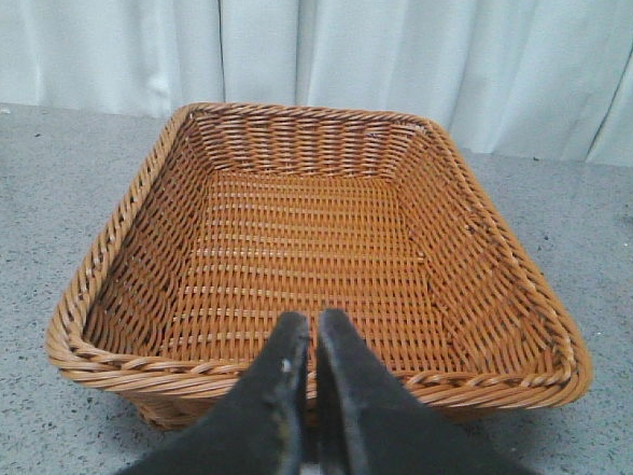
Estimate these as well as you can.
The spot at pixel (80, 429) is at a depth of 26.3 cm.
Between the spot at pixel (247, 364) and the spot at pixel (445, 260), the one lying at greater depth is the spot at pixel (445, 260).
Of the spot at pixel (326, 235) and the spot at pixel (392, 89), nearest the camera position is the spot at pixel (326, 235).
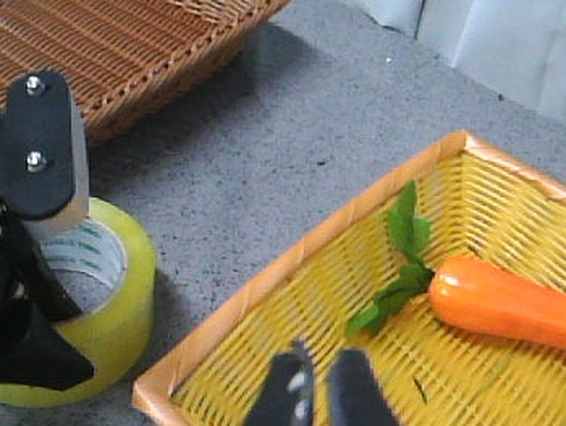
The spot at pixel (220, 402) is at a depth of 38.4 cm.
Between the spot at pixel (361, 387) and the spot at pixel (476, 293), the one lying at greater depth is the spot at pixel (476, 293).
Of the spot at pixel (384, 41) and the spot at pixel (267, 336), nearest the camera position is the spot at pixel (267, 336).
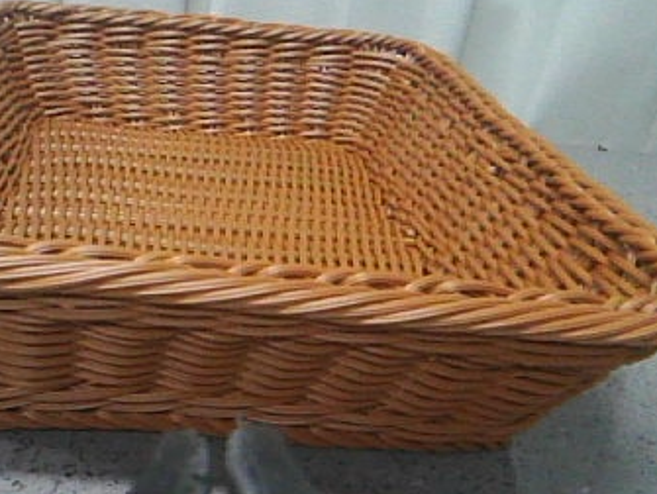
The spot at pixel (128, 200) is at a depth of 40.2 cm.
Between the spot at pixel (283, 293) and the spot at pixel (259, 132), the one lying at greater depth is the spot at pixel (259, 132).
Of the spot at pixel (169, 377) and the spot at pixel (248, 449), nearest the camera position is the spot at pixel (248, 449).
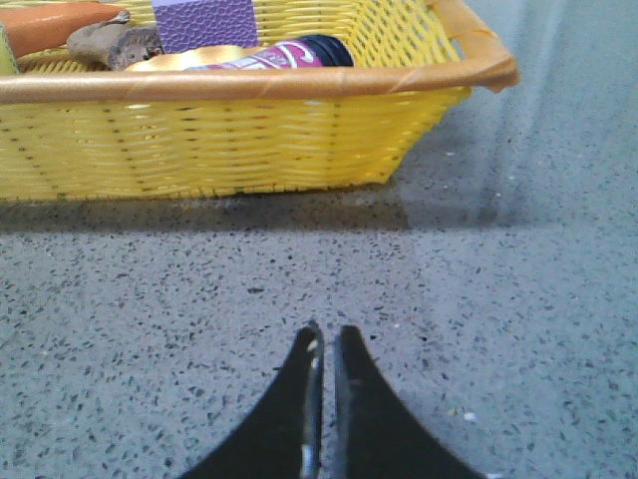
The spot at pixel (120, 231) is at a depth of 21.7 cm.
Between the spot at pixel (5, 363) and the spot at pixel (287, 214), the one lying at greater depth is the spot at pixel (287, 214).
Of the spot at pixel (42, 316) and the spot at pixel (85, 226), nearest the camera position is the spot at pixel (42, 316).
